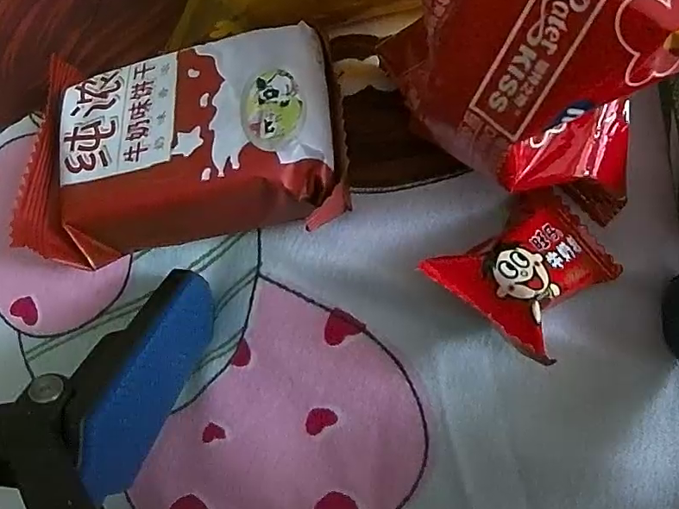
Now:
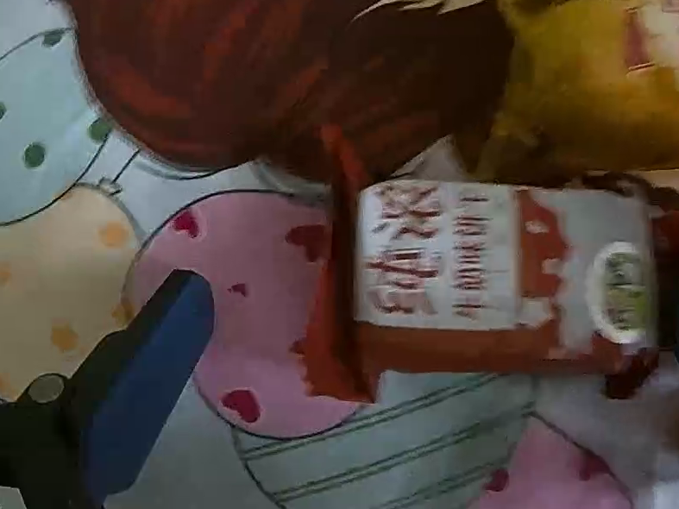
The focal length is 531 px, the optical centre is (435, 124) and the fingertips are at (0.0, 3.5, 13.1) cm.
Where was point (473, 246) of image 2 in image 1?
[142, 104]
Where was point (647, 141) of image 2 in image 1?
out of view
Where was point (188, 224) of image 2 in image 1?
out of view
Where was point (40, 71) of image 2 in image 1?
out of view
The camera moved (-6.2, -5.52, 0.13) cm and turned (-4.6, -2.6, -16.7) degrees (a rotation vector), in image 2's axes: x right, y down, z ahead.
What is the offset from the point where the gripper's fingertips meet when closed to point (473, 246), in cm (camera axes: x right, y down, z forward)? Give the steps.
Same point in image 1: (142, 104)
Lens distortion: too large to triangulate
Estimated depth ~ 10.4 cm
Right of the camera = (x - centre x) * depth / focal length = (473 - 435) * 10.4 / 531 = 0.7 cm
Down from the camera = (y - centre y) * depth / focal length = (246 - 124) * 10.4 / 531 = 2.4 cm
From the fingertips = (right, down, depth) - fingertips = (0.7, 2.4, 10.4) - (0.0, 3.5, 13.1) = (0.7, -1.1, -2.7) cm
Would the fingertips close on that exact spot? maybe
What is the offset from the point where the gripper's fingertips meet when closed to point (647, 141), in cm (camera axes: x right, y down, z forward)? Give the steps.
Same point in image 1: out of view, so can't triangulate
Estimated depth ~ 11.6 cm
Right of the camera ~ 4.9 cm
Down from the camera ~ 0.4 cm
From the fingertips = (right, down, depth) - fingertips = (4.9, 0.4, 11.6) - (0.0, 3.5, 13.1) = (4.9, -3.1, -1.5) cm
Would the fingertips close on that exact spot? no
